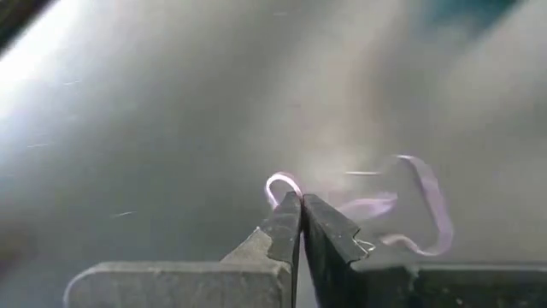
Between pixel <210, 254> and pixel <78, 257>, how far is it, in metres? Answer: 0.100 metres.
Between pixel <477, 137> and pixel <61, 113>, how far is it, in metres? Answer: 0.359 metres.
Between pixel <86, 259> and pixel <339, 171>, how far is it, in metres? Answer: 0.211 metres.
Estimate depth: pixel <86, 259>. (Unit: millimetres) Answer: 209 millimetres.
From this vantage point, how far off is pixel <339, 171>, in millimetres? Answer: 235 millimetres.
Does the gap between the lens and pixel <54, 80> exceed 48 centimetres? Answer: No.
